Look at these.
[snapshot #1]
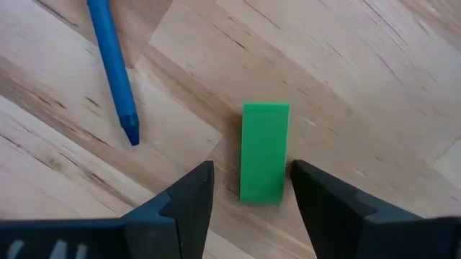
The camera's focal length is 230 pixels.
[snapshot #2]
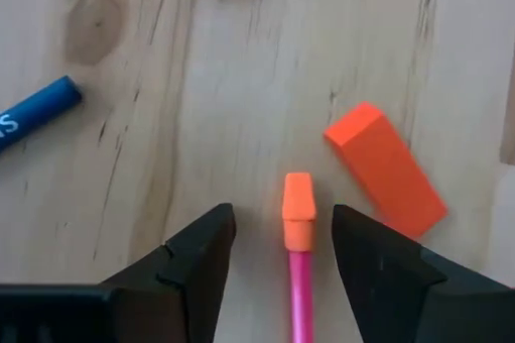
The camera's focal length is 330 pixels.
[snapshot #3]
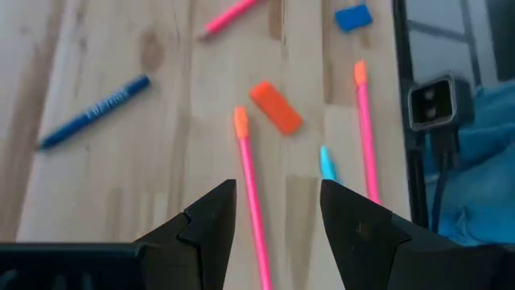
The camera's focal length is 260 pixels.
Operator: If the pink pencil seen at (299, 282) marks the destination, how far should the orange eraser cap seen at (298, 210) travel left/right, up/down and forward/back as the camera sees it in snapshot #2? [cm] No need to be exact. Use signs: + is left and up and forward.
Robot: 0, -2, 0
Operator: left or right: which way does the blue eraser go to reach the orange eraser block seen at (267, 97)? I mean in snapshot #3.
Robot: left
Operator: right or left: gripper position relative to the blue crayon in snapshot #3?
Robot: right
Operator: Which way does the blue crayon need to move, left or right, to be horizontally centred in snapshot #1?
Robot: right
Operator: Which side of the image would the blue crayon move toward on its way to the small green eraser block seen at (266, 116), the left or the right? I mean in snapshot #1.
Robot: right
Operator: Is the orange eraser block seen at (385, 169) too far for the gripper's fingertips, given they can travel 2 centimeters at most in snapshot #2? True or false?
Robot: True.
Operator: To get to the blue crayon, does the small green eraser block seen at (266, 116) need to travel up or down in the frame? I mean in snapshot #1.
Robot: up
